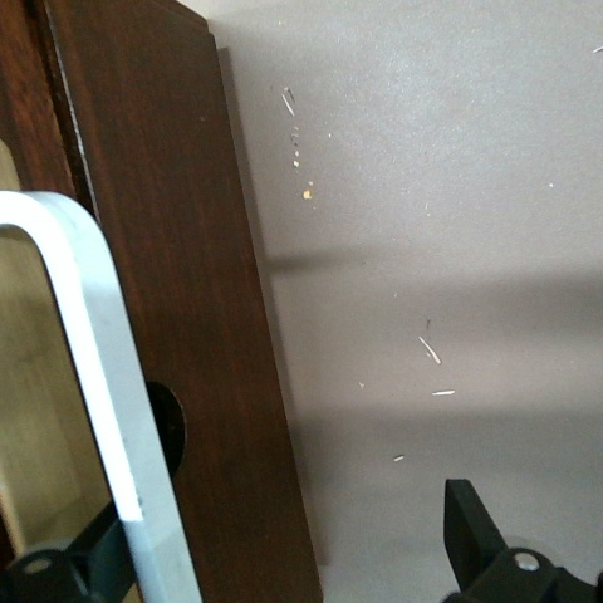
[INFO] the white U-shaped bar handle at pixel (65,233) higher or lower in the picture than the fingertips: higher
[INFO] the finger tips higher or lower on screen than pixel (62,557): higher
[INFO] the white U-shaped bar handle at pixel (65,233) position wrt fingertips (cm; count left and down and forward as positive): 5.0, -8.3, -4.8
